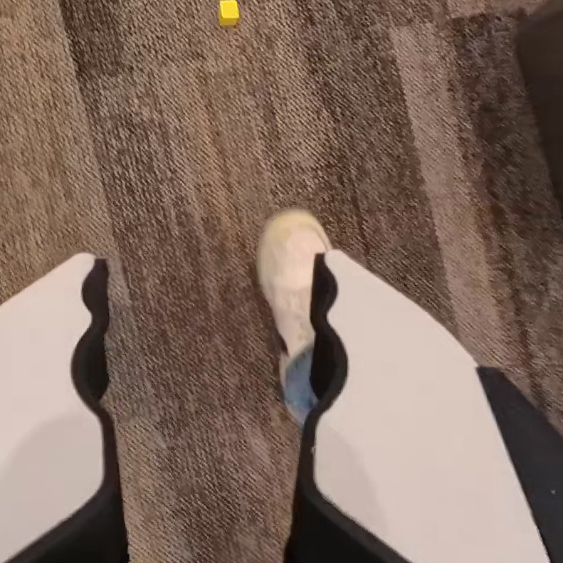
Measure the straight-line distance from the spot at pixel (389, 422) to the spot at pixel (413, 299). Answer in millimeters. 888
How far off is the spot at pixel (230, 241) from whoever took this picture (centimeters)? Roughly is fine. 87
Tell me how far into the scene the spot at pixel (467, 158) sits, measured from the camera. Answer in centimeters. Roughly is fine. 99
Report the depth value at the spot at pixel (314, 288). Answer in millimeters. 119
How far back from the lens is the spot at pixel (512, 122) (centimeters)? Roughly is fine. 102
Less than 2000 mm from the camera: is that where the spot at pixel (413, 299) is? yes
